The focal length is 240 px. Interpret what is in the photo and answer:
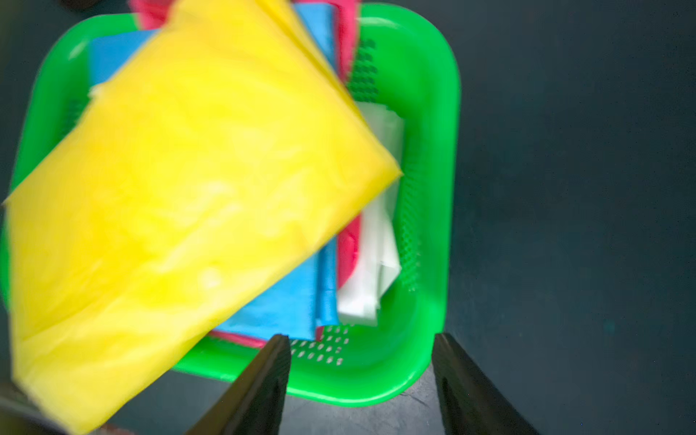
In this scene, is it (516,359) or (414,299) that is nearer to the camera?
(414,299)

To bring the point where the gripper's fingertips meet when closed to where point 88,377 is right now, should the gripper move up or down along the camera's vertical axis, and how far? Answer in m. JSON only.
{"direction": "down", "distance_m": 0.042}

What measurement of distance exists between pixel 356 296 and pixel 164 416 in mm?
286

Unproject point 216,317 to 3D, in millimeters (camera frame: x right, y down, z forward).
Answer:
(-82, 58, 148)

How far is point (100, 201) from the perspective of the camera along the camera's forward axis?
16.0 centimetres

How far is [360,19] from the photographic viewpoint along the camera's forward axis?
17.1 cm

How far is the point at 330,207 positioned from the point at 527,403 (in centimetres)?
25.5

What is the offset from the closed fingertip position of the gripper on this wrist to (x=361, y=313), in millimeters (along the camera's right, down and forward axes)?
(3, 20, 93)

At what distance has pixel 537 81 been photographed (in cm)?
25.4

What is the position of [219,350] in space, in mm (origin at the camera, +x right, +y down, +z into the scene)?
(-90, 87, 167)

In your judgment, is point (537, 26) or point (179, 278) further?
point (537, 26)

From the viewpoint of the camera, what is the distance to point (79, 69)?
0.237 meters

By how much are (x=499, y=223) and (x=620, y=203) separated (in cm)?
10.9

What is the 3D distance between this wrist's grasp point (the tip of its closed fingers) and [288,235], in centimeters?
7.6

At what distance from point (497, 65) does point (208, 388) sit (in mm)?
460

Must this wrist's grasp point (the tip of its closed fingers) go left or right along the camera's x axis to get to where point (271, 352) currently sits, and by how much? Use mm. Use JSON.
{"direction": "left", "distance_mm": 31}

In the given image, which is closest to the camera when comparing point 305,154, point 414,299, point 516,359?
point 305,154

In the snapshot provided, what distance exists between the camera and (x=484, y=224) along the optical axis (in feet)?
0.811

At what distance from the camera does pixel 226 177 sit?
14.5 cm

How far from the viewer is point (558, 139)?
24.6cm

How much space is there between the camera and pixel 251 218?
0.145 meters

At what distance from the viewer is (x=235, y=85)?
0.147 metres

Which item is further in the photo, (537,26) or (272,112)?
(537,26)

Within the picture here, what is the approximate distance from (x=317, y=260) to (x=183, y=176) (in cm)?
9.6

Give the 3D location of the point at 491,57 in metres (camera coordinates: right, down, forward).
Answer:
(0.151, -0.157, 0.263)

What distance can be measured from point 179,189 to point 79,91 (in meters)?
0.213

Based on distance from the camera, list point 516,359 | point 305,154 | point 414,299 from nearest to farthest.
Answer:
point 305,154, point 414,299, point 516,359
